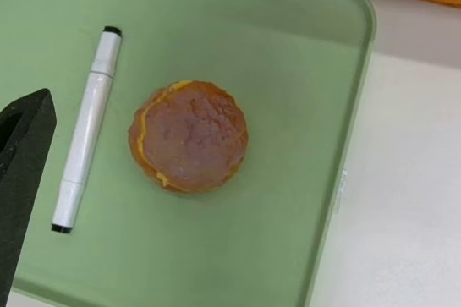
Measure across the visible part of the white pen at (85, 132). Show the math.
Actual span ≈ 15.4 cm
Endpoints: (60, 232), (113, 27)
Apparent span = sqrt((113 - 60)^2 + (232 - 27)^2) = 212 px
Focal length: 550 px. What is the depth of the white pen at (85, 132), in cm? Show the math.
Distance from the camera = focal length * actual span / apparent span = 550 * 15.4 / 212 = 40.0 cm
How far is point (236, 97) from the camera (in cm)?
39.5
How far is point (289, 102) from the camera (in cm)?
38.7
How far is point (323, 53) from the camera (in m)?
0.391
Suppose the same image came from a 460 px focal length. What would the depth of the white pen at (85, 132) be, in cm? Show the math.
Distance from the camera = focal length * actual span / apparent span = 460 * 15.4 / 212 = 33.4 cm
